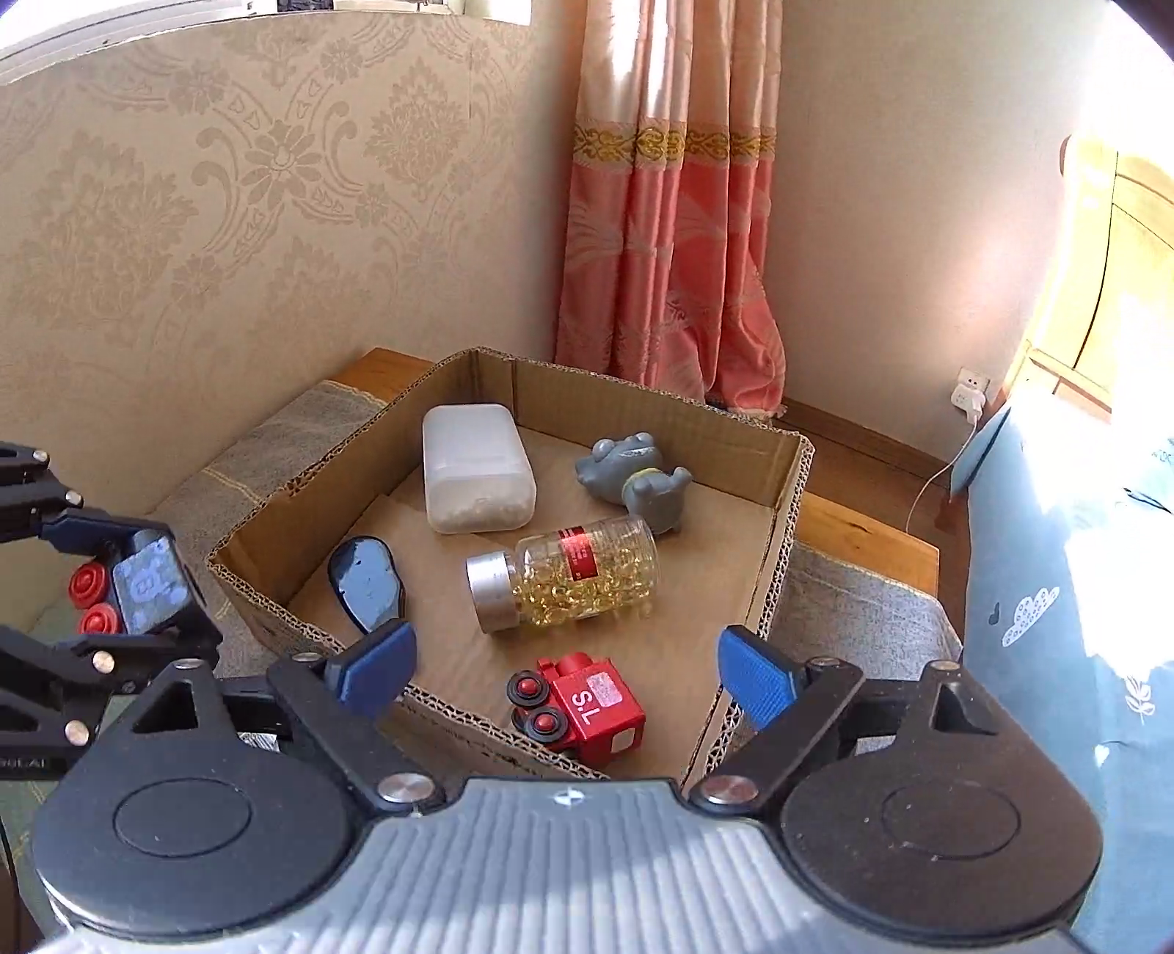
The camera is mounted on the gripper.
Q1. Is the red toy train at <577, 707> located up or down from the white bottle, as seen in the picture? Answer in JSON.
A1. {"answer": "down"}

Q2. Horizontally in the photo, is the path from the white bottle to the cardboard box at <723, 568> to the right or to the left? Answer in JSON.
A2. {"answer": "right"}

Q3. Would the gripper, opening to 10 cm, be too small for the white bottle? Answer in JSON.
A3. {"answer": false}

